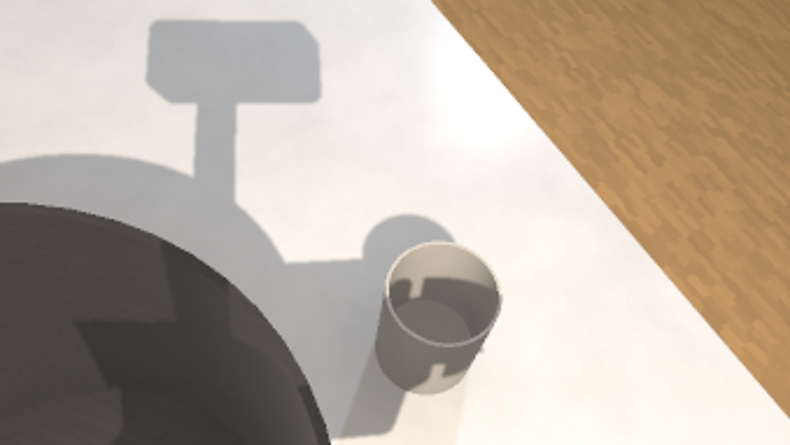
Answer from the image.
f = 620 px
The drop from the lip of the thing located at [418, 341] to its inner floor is 6 cm.
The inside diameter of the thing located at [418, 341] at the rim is 5 cm.
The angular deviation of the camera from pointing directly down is 34°.
